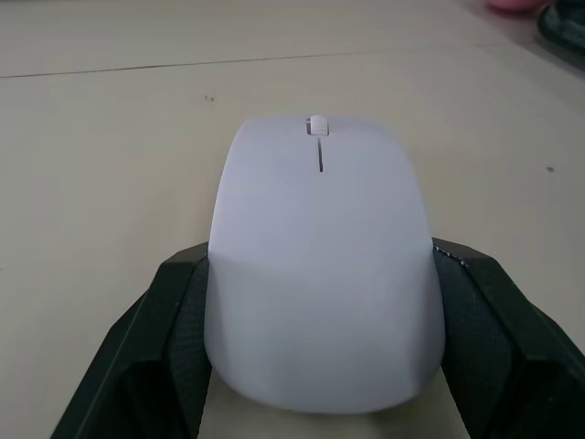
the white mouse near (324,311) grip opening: 54 millimetres.
